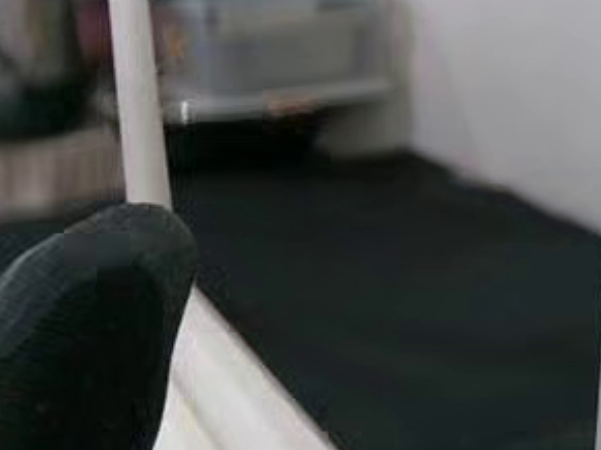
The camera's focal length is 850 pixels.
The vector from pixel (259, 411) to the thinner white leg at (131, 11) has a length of 0.403 m.
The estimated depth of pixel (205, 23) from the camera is 1.018 m.
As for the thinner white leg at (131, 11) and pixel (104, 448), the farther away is the thinner white leg at (131, 11).
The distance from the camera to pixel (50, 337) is 0.074 m.
